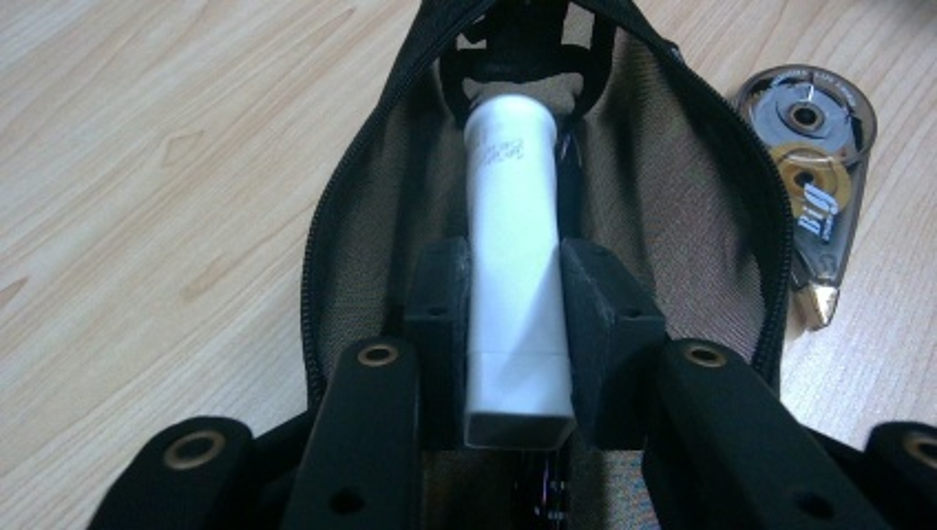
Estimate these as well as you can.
Looking at the gripper camera image, is the white tube wider than 40 mm?
(A) No (B) Yes
Answer:
A
in the photo, does the white tube have to go down or up to get to the black zip pouch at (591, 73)?
(A) up (B) down
Answer:
A
With respect to the camera, is the white tube moved farther or closer when it's brought to the black zip pouch?
(A) closer (B) farther
Answer:
B
